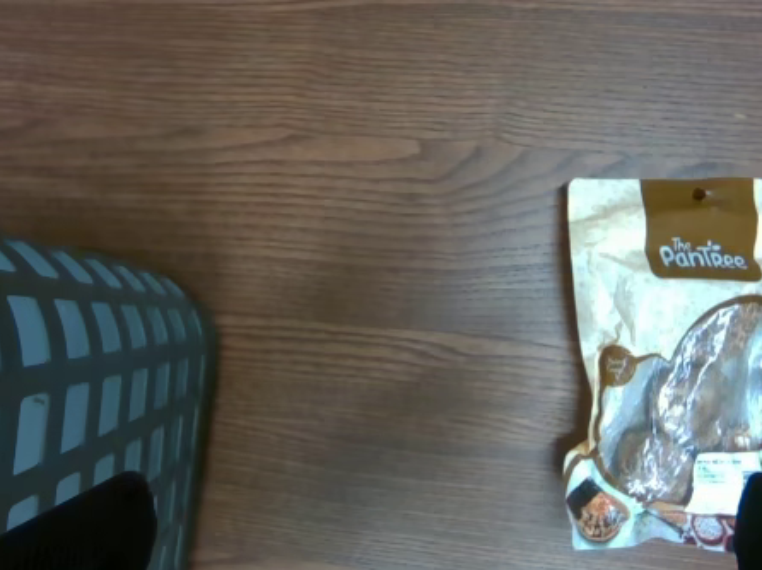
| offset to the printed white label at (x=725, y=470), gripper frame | 7 inches to the right; 6 inches down; 7 inches forward |
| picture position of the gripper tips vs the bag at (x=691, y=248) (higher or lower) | lower |
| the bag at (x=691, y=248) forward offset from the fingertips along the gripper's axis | 9 inches |
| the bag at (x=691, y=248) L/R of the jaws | right |
